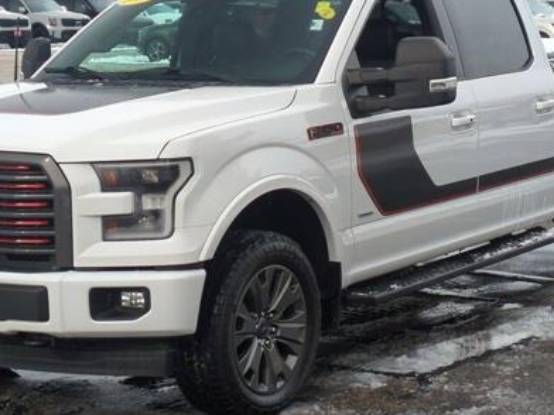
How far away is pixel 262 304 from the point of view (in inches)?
222

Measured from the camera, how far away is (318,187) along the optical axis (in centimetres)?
584

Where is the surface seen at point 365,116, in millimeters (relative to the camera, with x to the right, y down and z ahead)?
(415, -428, 6175)

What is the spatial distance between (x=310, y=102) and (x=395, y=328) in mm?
1915

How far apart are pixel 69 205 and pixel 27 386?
1.53 metres

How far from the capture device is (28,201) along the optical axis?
5158 millimetres

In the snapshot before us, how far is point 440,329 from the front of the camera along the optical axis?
734 centimetres

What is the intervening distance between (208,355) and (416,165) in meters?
1.68

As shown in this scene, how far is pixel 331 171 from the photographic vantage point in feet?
19.5

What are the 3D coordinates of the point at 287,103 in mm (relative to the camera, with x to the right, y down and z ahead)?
(47, -463, 5857)

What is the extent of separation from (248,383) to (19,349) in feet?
3.17

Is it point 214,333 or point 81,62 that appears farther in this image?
point 81,62

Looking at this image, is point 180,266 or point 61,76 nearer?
point 180,266

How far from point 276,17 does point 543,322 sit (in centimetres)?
242

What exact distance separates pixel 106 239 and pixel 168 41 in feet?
5.90

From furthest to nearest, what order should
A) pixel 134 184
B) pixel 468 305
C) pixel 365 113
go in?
pixel 468 305, pixel 365 113, pixel 134 184

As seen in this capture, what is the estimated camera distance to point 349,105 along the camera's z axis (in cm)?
611

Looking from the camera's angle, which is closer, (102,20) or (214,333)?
(214,333)

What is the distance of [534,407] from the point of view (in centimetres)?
591

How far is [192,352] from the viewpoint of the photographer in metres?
5.37

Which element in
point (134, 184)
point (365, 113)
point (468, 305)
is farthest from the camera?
point (468, 305)

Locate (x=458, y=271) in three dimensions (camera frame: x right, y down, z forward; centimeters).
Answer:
(95, 34, 689)

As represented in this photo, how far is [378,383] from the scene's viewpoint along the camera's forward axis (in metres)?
6.27
